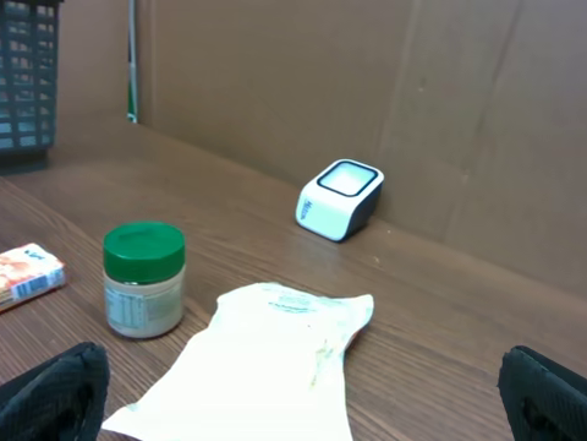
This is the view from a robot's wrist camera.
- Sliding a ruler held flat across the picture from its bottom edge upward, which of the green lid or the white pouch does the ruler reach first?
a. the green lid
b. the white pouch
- b
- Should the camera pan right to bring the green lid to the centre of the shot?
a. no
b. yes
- a
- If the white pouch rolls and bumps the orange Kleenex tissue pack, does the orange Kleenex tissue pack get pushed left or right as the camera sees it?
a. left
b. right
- a
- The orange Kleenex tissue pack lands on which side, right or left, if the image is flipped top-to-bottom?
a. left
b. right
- a
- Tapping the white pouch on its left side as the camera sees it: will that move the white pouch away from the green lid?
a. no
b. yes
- b
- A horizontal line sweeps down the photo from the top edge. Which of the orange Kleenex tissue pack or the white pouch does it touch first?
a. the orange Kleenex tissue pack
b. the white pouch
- a
